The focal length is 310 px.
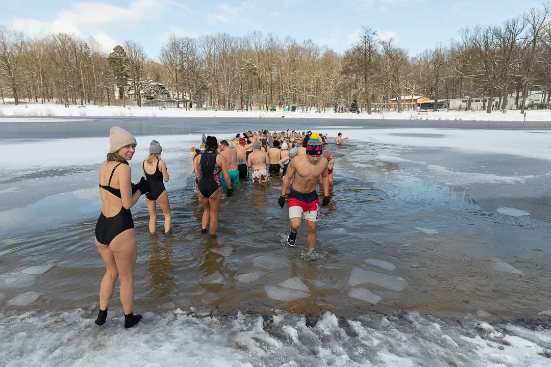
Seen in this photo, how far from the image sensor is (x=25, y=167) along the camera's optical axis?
11.2m

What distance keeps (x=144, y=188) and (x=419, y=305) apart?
335cm

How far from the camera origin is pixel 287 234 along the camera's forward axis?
5.93 m

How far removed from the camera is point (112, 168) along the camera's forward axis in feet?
9.18

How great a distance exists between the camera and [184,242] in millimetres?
5508

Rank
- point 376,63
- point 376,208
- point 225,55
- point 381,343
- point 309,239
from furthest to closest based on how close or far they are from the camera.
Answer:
point 225,55, point 376,63, point 376,208, point 309,239, point 381,343

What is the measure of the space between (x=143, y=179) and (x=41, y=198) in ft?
20.8

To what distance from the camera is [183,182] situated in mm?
9664

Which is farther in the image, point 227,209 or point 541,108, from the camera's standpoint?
point 541,108

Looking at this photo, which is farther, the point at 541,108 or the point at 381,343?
the point at 541,108

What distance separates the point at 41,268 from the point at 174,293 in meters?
2.21

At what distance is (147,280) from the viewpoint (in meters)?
4.26

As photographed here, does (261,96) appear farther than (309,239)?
Yes

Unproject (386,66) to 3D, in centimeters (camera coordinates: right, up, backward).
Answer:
(2298, 2424, -6481)

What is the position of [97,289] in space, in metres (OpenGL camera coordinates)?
(-2.27, -1.36, -4.02)

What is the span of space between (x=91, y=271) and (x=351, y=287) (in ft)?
11.9

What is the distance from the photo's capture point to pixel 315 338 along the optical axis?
3.13m

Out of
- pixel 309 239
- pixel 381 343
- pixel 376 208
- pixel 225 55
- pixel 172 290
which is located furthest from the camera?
pixel 225 55

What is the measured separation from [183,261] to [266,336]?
2.15 meters

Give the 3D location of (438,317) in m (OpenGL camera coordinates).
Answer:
(1.81, -1.49, -3.48)

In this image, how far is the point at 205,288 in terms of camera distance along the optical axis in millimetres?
4105

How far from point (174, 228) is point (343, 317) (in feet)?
12.7

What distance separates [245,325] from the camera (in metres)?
3.33
